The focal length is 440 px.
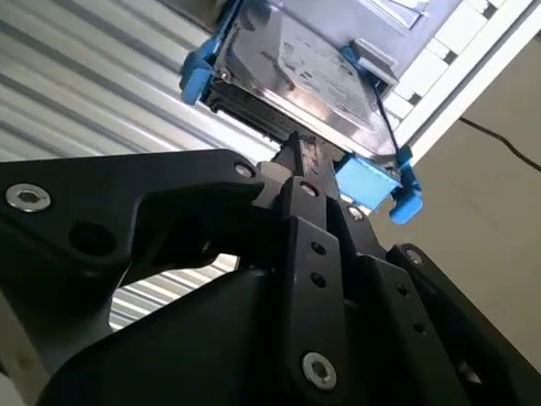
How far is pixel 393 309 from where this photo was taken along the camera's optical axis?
0.087 meters

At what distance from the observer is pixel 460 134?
121.3 cm

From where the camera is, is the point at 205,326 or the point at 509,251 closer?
the point at 205,326

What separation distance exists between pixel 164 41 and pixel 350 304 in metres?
0.281

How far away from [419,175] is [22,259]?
1325mm

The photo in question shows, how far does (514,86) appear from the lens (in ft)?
3.675

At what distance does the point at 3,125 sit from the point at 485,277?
5.304 feet

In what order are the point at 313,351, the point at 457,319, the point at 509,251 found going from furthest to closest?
the point at 509,251 → the point at 457,319 → the point at 313,351

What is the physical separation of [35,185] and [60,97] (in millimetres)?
312

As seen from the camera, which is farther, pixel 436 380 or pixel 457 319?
pixel 457 319

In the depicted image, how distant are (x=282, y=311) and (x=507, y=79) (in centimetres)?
125.7

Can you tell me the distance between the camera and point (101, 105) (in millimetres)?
351

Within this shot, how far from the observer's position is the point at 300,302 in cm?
7.8

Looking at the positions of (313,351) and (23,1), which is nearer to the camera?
(313,351)

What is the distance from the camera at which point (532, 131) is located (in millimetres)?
1202

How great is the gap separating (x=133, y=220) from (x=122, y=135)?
308 mm

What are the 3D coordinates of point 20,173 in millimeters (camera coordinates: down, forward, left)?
(-5, 77, 43)

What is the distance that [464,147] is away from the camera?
4.072 ft

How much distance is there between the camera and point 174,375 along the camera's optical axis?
0.064 m

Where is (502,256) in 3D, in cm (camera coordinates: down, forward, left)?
(19.1, 151.5, -82.1)

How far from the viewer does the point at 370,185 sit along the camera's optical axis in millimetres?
193

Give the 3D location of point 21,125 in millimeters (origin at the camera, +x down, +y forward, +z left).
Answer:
(-64, 364, 206)

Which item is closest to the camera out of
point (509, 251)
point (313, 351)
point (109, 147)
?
point (313, 351)
